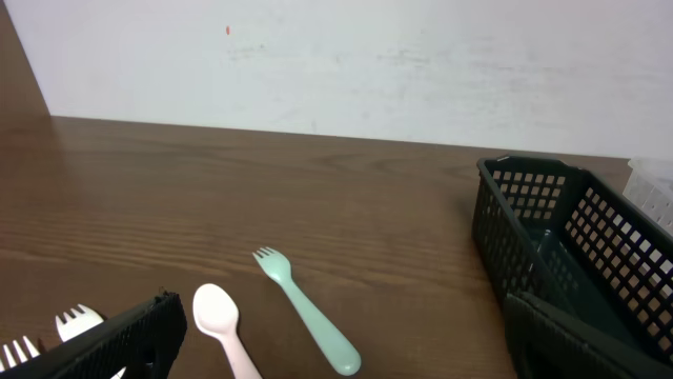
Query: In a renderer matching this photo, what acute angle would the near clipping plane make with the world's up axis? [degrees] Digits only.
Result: 32
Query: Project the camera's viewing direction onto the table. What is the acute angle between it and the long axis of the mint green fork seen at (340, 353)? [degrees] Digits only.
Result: 38
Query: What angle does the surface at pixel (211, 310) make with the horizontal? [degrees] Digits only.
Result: 4
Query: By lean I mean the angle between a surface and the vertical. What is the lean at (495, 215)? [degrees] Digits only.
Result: 9
